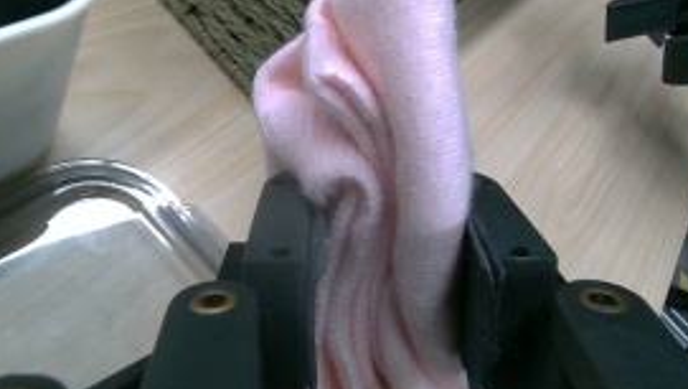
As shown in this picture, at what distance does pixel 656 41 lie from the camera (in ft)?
1.476

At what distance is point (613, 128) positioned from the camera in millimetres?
360

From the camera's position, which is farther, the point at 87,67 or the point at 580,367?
the point at 87,67

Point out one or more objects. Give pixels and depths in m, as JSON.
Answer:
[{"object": "cloth", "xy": [384, 179], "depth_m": 0.089}]

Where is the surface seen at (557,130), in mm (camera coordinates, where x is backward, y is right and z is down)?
(-327, 125, -38)

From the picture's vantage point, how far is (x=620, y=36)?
0.330 meters

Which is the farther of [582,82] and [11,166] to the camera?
[582,82]

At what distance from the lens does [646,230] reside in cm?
32.5

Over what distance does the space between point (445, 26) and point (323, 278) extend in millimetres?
47

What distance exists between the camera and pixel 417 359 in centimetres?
9.8

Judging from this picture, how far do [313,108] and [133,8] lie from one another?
165 mm

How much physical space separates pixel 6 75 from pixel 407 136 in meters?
0.095

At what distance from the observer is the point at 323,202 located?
0.093 metres

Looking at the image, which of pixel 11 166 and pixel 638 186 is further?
pixel 638 186

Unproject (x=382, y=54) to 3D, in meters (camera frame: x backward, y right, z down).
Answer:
(-0.080, 0.005, -0.020)

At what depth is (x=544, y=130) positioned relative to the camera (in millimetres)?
322

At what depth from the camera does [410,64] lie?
7.8 cm
